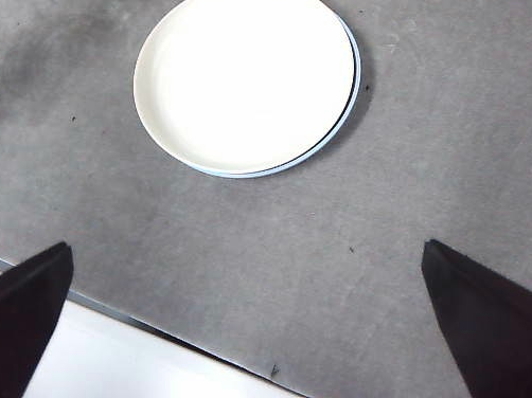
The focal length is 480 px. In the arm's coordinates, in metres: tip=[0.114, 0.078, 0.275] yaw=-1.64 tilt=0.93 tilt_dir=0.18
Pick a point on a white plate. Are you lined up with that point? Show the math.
White plate: at (244, 72)
Where the gripper would land if lowered vertically: (358, 358)
Gap right in the image ≈ -0.078 m
Gap up in the image ≈ 0.253 m
Image right, in the arm's axes = (cos(yaw), sin(yaw)) = (cos(-1.64), sin(-1.64)) = (-0.069, -0.998)
Image up, in the arm's axes = (-sin(yaw), cos(yaw)) = (0.998, -0.069)
Move = gap right × image right + gap up × image up = -0.078 × (-0.069, -0.998) + 0.253 × (0.998, -0.069) = (0.258, 0.060) m
New position = tip + move = (0.114, 0.078) + (0.258, 0.060) = (0.372, 0.138) m
Distance to move = √(0.258² + 0.060²) = 0.265 m
Lined up (within 0.02 m)? 0.265 ≥ 0.02, so no
